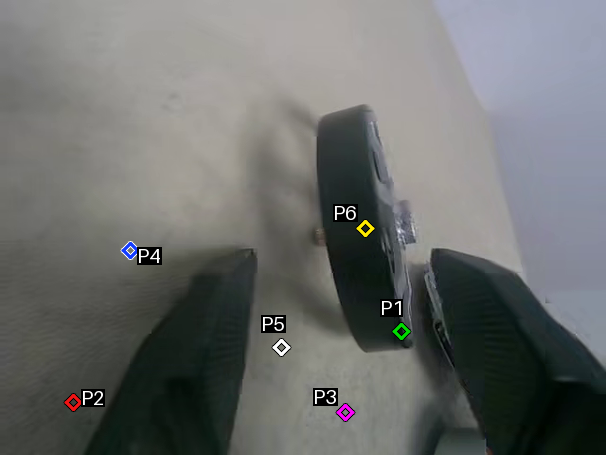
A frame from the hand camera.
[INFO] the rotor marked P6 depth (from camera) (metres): 0.092
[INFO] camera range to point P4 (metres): 0.078
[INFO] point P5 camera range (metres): 0.106
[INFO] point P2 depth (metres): 0.063
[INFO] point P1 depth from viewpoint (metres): 0.101
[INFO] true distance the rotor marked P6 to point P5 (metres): 0.042
